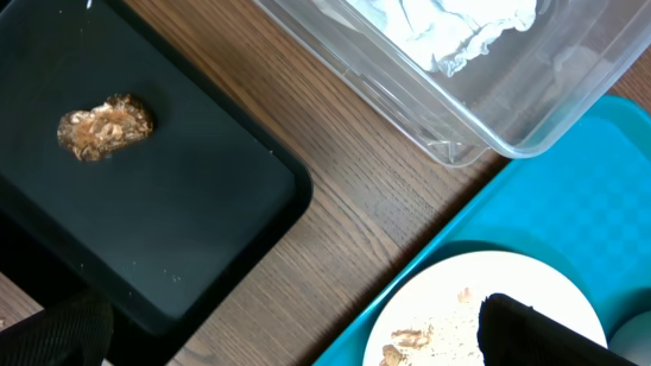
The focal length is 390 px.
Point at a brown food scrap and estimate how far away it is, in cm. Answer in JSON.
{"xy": [99, 131], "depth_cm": 27.2}
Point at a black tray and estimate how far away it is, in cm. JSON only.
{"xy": [149, 225], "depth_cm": 29.6}
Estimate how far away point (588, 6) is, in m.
0.298
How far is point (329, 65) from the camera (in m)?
0.296
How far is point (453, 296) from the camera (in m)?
0.298
